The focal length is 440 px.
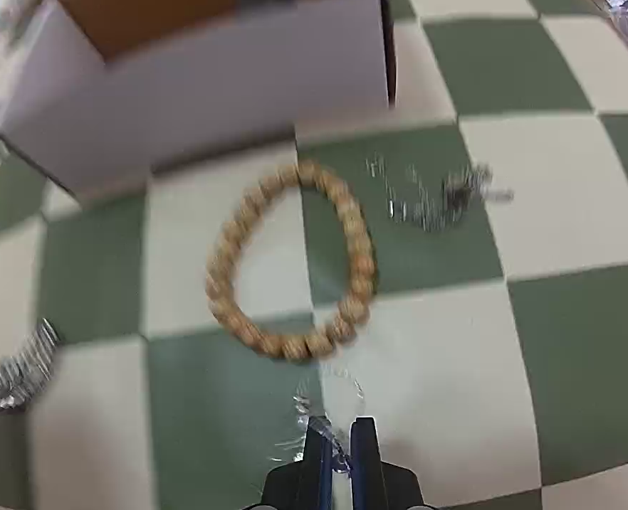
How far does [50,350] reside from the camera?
0.197 metres

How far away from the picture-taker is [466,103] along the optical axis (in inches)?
7.98

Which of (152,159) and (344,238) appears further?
(152,159)

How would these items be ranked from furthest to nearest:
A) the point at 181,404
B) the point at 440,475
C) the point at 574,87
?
the point at 574,87, the point at 181,404, the point at 440,475

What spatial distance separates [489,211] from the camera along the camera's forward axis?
0.178 metres

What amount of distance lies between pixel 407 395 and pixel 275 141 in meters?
0.135

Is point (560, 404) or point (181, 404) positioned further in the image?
point (181, 404)

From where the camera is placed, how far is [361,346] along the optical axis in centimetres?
16.7

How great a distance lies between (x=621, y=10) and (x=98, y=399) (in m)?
0.959

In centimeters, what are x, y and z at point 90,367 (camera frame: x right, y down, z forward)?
(-10.9, 5.1, 18.8)

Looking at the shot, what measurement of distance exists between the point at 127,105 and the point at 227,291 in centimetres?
9.9

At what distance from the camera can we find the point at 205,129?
0.686 feet

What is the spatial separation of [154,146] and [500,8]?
0.221 metres

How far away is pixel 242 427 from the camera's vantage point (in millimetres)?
164

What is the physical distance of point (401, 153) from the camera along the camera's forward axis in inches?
7.76

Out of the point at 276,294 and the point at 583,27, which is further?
the point at 583,27

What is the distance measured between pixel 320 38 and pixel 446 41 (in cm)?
9.6

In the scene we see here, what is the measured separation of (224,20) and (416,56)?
5.21 inches

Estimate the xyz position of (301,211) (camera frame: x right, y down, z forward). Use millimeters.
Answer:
(-6, -19, 195)

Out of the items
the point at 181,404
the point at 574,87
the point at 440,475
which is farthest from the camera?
the point at 574,87

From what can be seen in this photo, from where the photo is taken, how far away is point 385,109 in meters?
0.209

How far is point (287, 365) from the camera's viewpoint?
6.69 inches

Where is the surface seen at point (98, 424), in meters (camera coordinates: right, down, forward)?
(-0.102, 0.075, 0.176)
